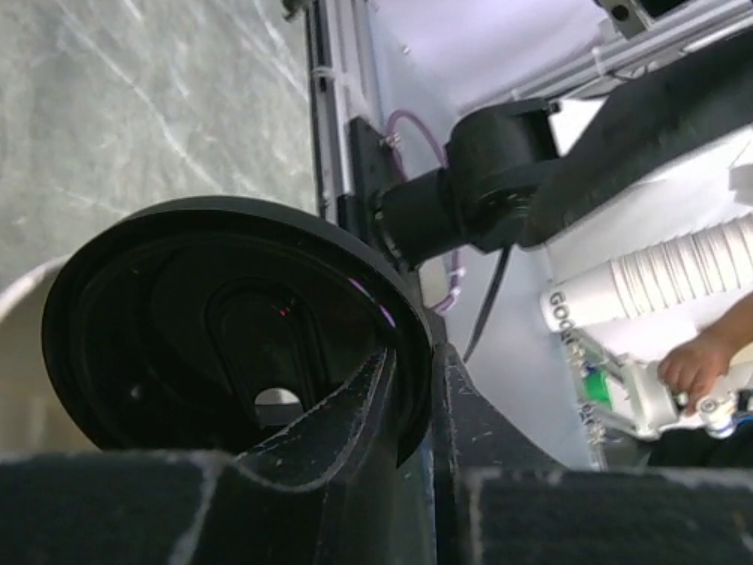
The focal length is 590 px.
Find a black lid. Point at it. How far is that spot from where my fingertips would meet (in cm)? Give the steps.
Where the fingertips would meet: pixel (418, 353), depth ≈ 14.9 cm
Black lid: pixel (209, 303), depth ≈ 15.1 cm
Ahead = object depth − fingertip depth = 15.1 − 14.9 = 0.2 cm
Right of the fingertips ≈ -5.4 cm
Down from the fingertips ≈ -1.3 cm
Straight-line distance = √(ahead² + right² + down²) = √(0.2² + (-5.4)² + (-1.3)²) = 5.6 cm
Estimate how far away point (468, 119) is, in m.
0.403
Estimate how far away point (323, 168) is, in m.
0.439
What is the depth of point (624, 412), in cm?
100.6
